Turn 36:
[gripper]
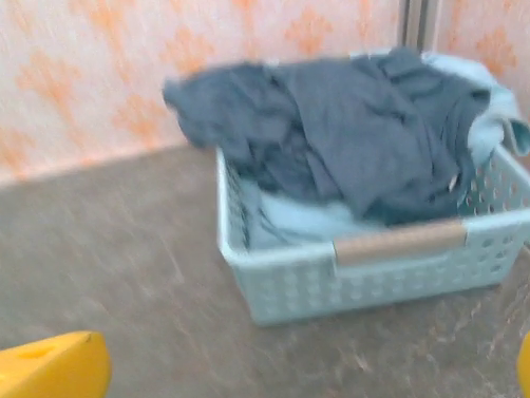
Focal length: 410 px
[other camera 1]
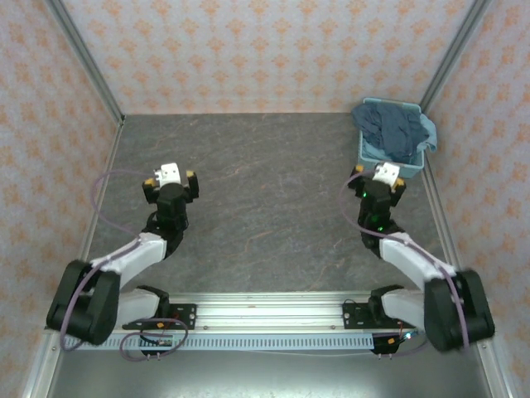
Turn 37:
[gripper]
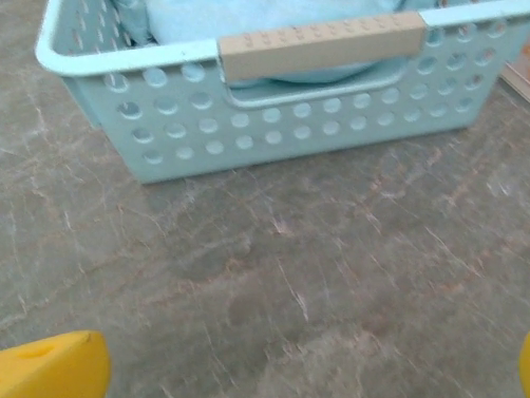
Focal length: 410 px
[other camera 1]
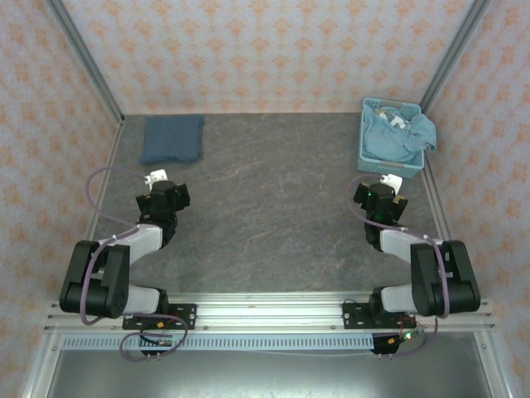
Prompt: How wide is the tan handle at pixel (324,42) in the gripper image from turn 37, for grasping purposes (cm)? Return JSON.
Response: {"estimate_cm": 1.7}

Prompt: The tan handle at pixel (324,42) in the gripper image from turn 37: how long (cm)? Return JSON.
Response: {"estimate_cm": 7.9}

